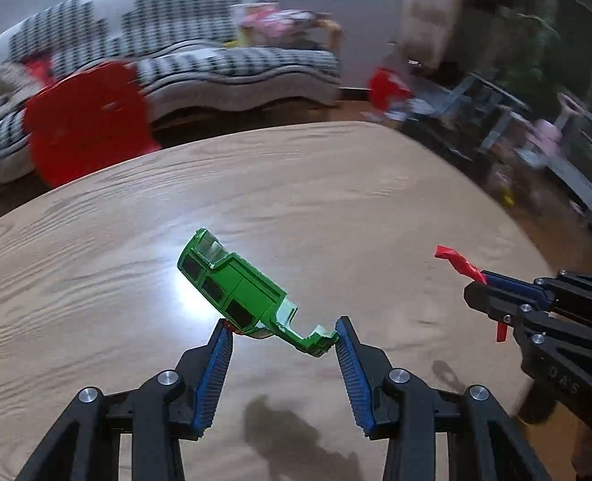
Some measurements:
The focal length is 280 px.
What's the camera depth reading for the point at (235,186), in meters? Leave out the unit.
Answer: 0.336
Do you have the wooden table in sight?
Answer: Yes.
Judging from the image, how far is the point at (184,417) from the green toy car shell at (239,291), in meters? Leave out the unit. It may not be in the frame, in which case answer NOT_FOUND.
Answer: 0.058
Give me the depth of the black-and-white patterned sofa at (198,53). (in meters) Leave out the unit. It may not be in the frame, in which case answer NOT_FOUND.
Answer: 0.850
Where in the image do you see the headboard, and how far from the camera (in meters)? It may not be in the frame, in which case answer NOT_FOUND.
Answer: NOT_FOUND
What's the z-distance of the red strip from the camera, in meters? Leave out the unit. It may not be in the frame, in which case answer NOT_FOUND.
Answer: 0.167
